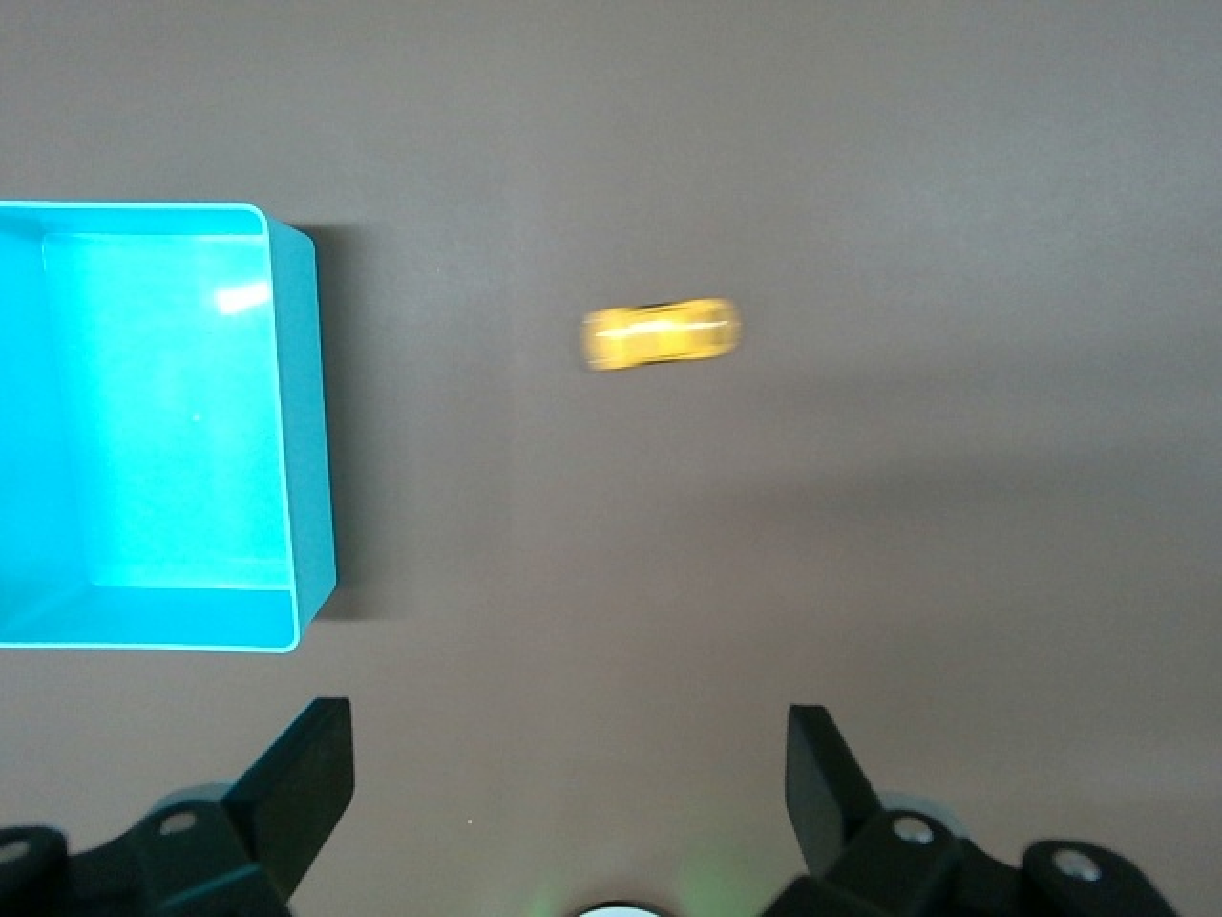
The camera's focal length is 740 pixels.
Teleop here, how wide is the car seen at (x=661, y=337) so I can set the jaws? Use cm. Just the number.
4.4
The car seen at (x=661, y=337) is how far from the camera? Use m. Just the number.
0.596
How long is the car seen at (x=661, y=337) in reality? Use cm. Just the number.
12.6
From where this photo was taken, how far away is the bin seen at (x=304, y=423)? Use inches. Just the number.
22.3
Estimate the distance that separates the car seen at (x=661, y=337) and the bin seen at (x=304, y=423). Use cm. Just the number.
28.6
